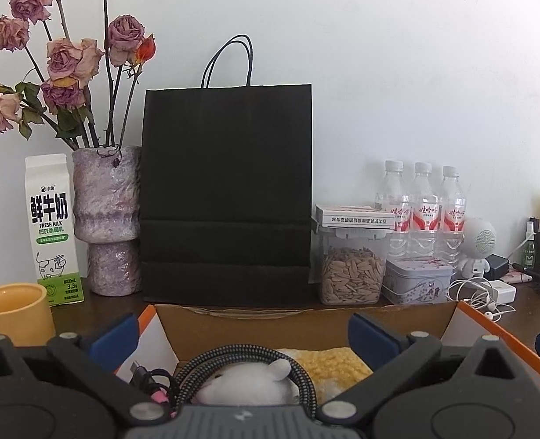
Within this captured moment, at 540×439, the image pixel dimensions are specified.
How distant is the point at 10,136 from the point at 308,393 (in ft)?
2.450

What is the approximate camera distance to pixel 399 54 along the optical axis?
55.1 cm

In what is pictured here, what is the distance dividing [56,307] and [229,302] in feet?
0.898

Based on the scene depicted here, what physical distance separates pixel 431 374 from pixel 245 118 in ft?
1.405

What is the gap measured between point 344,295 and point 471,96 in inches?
19.60

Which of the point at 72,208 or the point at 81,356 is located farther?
the point at 72,208

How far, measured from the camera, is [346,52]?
54.8 cm

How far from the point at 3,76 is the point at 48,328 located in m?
0.631

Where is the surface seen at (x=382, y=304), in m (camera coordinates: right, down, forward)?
(0.179, 0.131, 0.487)

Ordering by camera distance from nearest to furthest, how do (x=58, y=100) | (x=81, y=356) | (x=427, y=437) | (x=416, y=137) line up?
1. (x=427, y=437)
2. (x=81, y=356)
3. (x=58, y=100)
4. (x=416, y=137)

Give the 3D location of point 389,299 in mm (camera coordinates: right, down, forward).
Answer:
(194, 127, 495)

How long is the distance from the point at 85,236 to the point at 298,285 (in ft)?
1.094

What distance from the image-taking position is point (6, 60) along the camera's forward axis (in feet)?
1.662

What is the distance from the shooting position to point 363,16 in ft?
1.766

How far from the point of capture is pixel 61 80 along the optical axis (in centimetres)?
33.7

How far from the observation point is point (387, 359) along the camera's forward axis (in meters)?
0.101

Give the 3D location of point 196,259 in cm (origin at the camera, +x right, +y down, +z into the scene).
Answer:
(-10.8, 5.9, 47.4)

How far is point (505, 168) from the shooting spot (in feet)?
1.931

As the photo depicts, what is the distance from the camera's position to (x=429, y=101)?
56.5cm

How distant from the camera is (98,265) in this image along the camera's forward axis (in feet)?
1.554

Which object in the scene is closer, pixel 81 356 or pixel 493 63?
pixel 81 356

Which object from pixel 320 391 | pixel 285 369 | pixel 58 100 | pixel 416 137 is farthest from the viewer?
pixel 416 137
